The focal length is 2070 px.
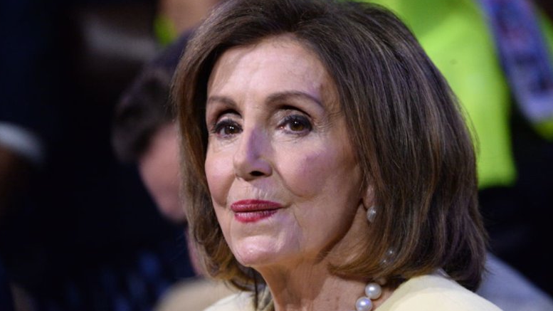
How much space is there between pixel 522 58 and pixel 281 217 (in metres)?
2.21

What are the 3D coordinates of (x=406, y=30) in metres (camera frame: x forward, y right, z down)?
(3.27, 0.21, -0.20)

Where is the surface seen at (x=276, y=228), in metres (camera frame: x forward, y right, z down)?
(3.08, 0.00, 0.11)

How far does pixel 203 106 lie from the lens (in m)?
3.47

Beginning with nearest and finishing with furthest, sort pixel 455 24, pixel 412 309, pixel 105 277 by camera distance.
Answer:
pixel 412 309 → pixel 455 24 → pixel 105 277

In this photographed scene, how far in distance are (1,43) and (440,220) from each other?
344cm

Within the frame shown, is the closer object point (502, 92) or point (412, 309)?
point (412, 309)

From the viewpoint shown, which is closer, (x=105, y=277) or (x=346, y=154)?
(x=346, y=154)

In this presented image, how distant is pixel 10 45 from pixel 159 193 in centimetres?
106

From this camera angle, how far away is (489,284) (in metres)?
4.12

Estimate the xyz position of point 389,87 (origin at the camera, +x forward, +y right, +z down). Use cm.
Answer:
(311, 17, -10)

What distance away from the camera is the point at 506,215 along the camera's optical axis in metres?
5.19

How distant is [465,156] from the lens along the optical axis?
3.22 metres

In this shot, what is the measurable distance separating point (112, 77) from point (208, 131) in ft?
10.8

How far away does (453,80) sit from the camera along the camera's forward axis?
5018 mm

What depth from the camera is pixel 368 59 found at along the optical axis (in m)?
3.12

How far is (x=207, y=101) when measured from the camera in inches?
132

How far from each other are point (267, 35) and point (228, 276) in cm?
59

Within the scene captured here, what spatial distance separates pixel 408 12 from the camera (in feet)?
15.9

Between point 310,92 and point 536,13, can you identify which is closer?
point 310,92

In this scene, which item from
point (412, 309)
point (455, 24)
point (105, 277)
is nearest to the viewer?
point (412, 309)

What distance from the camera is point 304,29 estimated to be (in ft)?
10.4

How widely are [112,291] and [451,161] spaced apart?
368cm
